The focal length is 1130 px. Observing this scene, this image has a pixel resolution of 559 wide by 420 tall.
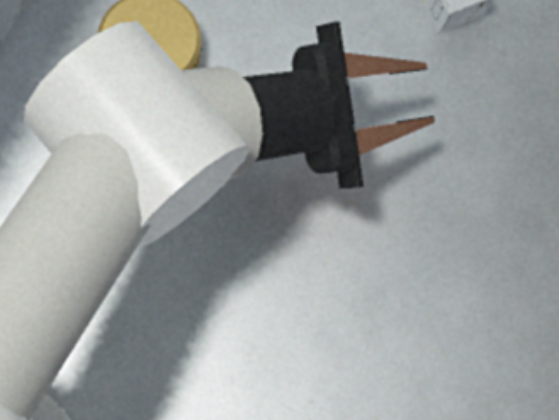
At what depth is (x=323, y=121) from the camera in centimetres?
75.3

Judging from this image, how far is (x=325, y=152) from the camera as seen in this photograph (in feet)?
2.55

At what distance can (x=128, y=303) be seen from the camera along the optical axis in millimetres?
882

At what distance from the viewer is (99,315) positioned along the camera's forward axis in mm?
877

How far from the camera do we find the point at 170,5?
90.9 centimetres

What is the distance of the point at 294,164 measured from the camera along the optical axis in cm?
92.4

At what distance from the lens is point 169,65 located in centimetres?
67.7

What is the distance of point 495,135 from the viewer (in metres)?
0.95
